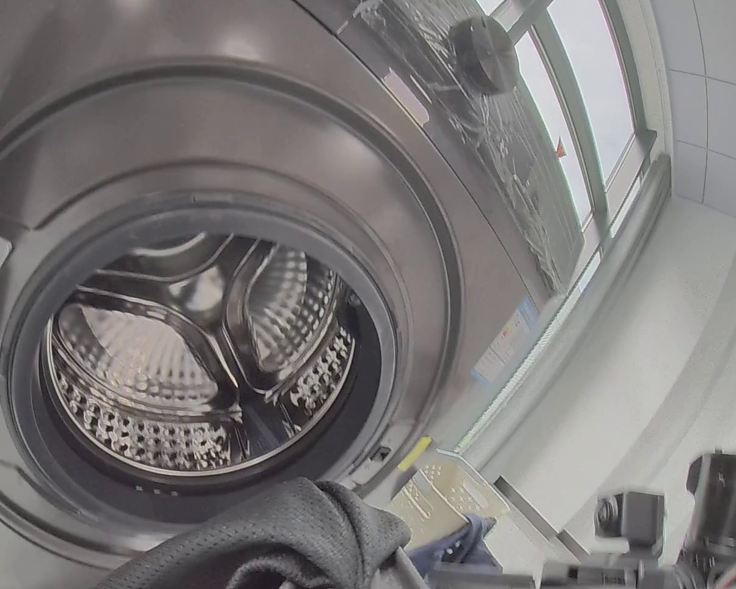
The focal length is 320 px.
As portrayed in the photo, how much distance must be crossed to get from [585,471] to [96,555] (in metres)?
2.501

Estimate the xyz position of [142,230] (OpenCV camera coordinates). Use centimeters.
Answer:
(-11.7, -3.8, 14.6)

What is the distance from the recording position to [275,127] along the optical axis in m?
0.170

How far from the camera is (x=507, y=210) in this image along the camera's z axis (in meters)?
0.273

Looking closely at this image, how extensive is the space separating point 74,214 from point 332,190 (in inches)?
5.91

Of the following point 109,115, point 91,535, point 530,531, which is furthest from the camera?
point 530,531

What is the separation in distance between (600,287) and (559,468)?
1273 mm

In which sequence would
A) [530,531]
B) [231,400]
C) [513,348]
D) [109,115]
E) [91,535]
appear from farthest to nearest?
1. [530,531]
2. [231,400]
3. [513,348]
4. [91,535]
5. [109,115]

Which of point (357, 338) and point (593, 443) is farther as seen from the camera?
point (593, 443)

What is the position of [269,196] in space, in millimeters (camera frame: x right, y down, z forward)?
(-56, -59, 181)

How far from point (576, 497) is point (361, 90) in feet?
8.248

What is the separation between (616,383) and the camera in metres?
1.827

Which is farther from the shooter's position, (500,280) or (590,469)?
(590,469)

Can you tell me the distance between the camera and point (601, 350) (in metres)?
1.966

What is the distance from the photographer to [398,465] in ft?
1.155

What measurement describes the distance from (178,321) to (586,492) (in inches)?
97.83

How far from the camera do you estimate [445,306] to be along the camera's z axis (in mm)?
289

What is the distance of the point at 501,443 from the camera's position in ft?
6.357

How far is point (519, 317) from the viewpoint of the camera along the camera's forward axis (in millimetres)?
360

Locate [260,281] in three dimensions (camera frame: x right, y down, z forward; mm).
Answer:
(-170, -25, 492)

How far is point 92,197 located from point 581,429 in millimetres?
2528

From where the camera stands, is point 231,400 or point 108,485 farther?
point 231,400

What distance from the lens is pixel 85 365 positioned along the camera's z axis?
36.2 centimetres
